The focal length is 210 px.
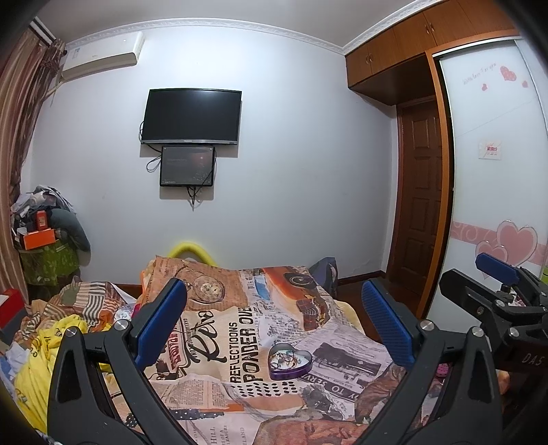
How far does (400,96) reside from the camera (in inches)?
64.23

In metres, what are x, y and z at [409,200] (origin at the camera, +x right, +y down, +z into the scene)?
(1.404, -0.213, 1.863)

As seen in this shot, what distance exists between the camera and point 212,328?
19.58 inches

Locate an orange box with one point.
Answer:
(38, 240)

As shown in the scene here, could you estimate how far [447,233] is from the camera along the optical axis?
0.967 metres

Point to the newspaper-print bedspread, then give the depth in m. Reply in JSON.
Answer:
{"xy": [240, 342], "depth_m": 0.468}

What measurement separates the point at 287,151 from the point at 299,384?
1.600m

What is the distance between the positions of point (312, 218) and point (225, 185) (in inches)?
31.27

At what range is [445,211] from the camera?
952 millimetres

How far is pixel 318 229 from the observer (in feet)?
6.090

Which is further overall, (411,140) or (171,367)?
(411,140)

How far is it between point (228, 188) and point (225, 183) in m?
0.043

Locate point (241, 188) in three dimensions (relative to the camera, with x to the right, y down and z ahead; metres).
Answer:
(-0.250, -0.246, 1.587)

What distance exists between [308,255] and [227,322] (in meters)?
1.402

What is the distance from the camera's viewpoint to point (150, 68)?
3.809 feet

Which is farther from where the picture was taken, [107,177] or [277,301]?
[107,177]

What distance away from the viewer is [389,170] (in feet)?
6.787

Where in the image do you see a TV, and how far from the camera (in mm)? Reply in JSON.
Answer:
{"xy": [192, 116], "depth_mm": 1312}

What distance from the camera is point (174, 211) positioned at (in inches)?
56.97

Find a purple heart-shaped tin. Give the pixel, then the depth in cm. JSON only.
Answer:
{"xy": [289, 362], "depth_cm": 39.4}

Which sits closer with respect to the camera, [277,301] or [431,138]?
[277,301]

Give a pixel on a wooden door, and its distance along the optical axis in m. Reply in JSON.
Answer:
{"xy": [425, 202], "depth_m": 1.669}
